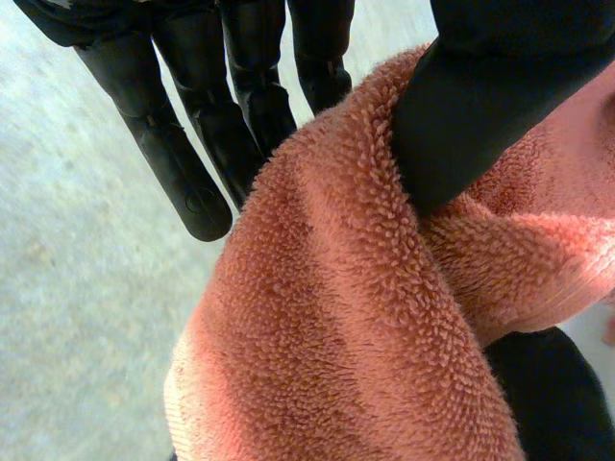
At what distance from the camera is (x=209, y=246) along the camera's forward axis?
690 mm

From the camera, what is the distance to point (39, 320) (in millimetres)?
578

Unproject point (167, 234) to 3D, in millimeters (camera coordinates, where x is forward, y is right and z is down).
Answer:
(662, -247, 2)

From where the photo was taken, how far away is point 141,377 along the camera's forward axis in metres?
0.630

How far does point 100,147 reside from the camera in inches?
24.75

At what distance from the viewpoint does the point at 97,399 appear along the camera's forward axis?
1.977 ft

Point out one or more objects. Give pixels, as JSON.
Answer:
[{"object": "orange towel", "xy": [337, 317]}]

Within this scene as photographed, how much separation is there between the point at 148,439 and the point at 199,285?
26.7 centimetres

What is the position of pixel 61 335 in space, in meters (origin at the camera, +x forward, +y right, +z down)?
(0.588, -0.388, 0.161)

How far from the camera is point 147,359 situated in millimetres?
636

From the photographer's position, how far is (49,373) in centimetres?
57.9

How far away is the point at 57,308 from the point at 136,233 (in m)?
0.165

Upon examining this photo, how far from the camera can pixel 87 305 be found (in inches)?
23.83

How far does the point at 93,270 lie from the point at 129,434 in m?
0.278

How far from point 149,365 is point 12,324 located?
0.691 ft
